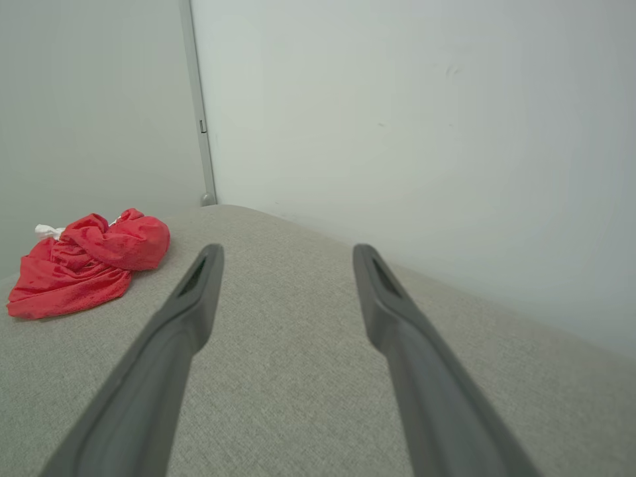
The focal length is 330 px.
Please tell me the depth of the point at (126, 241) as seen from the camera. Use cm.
About 37.5 cm.

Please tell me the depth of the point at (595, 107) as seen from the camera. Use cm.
About 42.1 cm.

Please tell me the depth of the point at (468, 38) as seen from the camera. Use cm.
About 47.6 cm.

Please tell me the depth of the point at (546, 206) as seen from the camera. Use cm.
About 48.8 cm.

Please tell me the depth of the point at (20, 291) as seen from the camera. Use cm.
About 33.6 cm.

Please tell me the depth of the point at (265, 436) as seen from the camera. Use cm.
About 23.9 cm.

